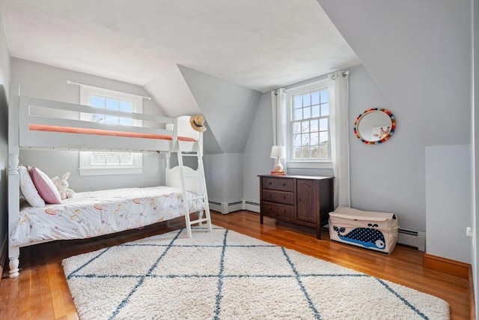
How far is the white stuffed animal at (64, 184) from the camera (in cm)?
289.5
